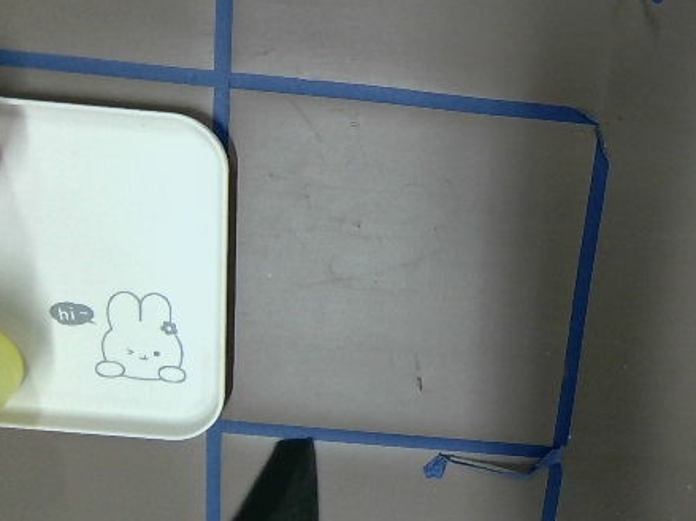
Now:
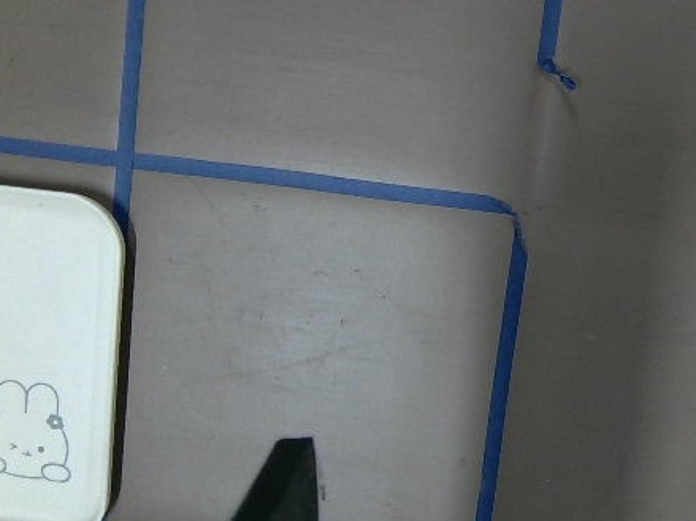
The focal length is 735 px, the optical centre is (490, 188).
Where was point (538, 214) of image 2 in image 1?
[618, 123]
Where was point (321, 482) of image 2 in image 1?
[418, 374]
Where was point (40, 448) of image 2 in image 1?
[156, 353]
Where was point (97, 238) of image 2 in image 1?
[200, 155]
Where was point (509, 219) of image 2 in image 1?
[592, 129]
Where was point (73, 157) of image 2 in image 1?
[173, 78]
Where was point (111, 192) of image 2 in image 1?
[210, 111]
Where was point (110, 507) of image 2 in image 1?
[225, 403]
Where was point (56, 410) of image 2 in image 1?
[169, 318]
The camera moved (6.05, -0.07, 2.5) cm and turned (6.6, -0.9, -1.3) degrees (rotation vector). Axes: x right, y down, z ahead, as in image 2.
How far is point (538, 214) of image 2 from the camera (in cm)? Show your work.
In image 1: (618, 123)
Lens distortion: small
With the camera's turn undone = (618, 123) rotated by (-6.6, 0.9, 1.3) degrees = (630, 211)
Shift in x = 630 − 538 = 92 px
Pixels from centre = 630 − 490 = 140 px
Depth = (focal length × move right − pixels from centre × move ahead) ÷ shift = (735 × 6.05 − 140 × 2.5) ÷ 92 = (4446.75 − 350) ÷ 92 = 4096.75 ÷ 92 = 44.5 cm
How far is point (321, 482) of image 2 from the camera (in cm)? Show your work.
In image 1: (418, 374)
Lens distortion: small
With the camera's turn undone = (418, 374) rotated by (-6.6, 0.9, 1.3) degrees = (422, 465)
Shift in x = 422 − 321 = 101 px
Pixels from centre = 422 − 490 = -68 px
Depth = (focal length × move right − pixels from centre × move ahead) ÷ shift = (735 × 6.05 − (-68) × 2.5) ÷ 101 = (4446.75 − (-170)) ÷ 101 = 4616.75 ÷ 101 = 45.7 cm
